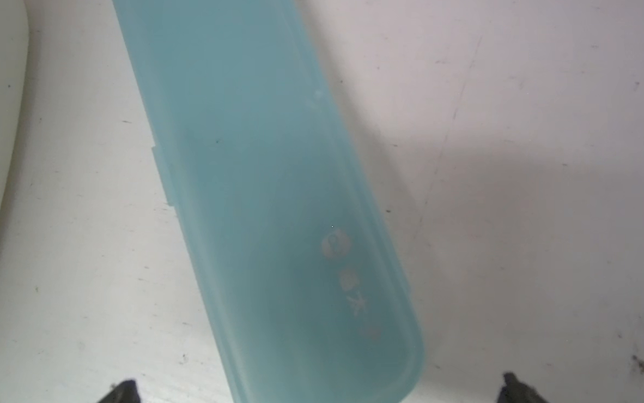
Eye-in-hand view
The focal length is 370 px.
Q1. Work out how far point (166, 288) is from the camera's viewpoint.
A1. Around 15.8 cm

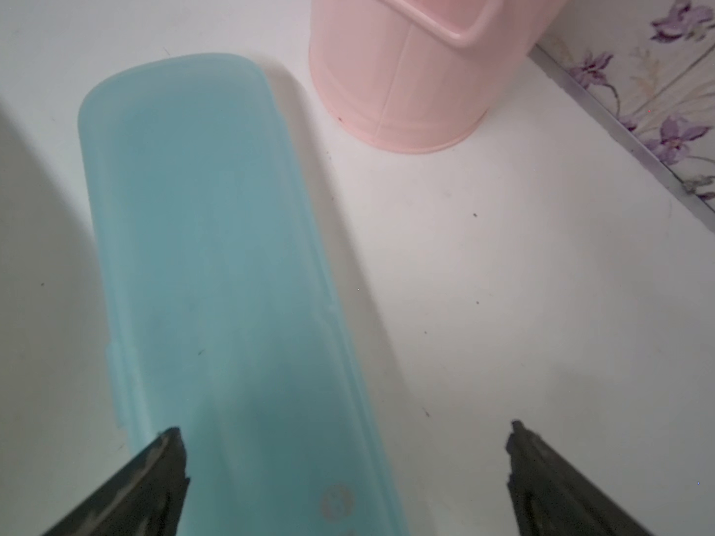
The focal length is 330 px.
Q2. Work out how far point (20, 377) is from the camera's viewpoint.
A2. Around 10.9 cm

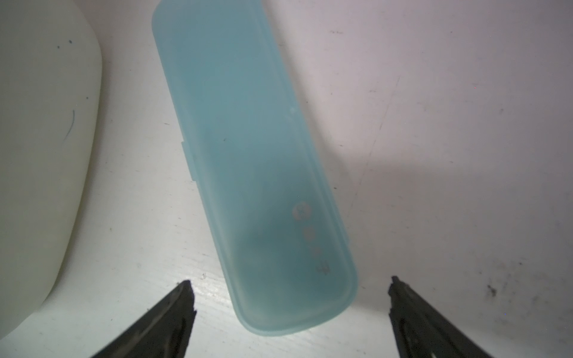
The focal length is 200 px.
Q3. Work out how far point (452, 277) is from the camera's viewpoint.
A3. Around 11.4 cm

